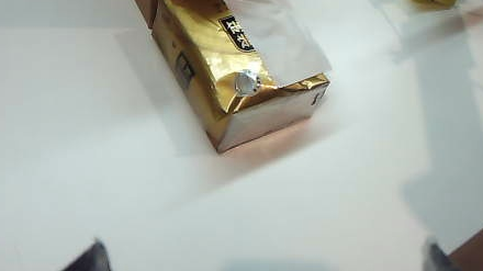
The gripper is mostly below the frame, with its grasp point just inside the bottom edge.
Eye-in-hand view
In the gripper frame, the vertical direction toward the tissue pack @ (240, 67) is down.
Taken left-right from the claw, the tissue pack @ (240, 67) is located 0.05 meters to the left.
